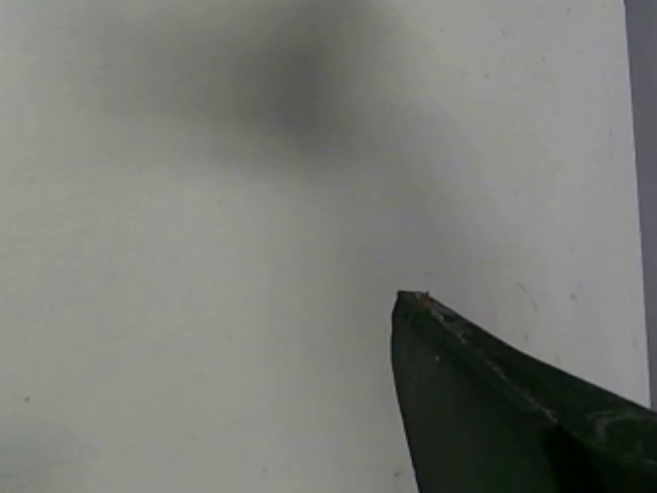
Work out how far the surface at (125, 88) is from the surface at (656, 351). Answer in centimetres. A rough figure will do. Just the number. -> 65
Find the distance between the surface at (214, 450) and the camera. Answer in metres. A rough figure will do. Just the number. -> 0.35
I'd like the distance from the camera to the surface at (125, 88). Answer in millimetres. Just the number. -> 320
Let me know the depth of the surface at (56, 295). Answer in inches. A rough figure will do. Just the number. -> 12
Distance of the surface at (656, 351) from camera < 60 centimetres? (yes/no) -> no
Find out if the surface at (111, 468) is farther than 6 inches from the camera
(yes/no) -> yes
